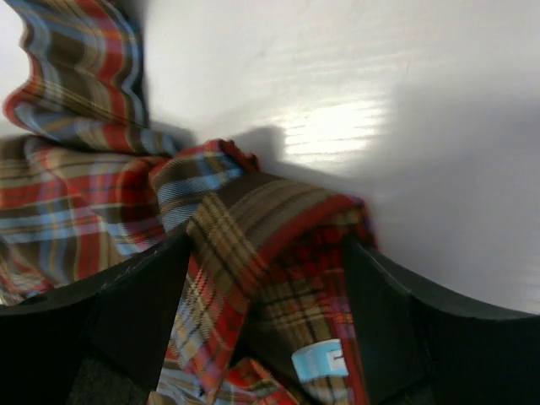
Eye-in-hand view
Was the camera aimed too far left to have the plaid shirt near (96, 186) centred?
no
Which half of the photo, left or right, would you crop off to get rid of the part of the plaid shirt near (96, 186)?
left
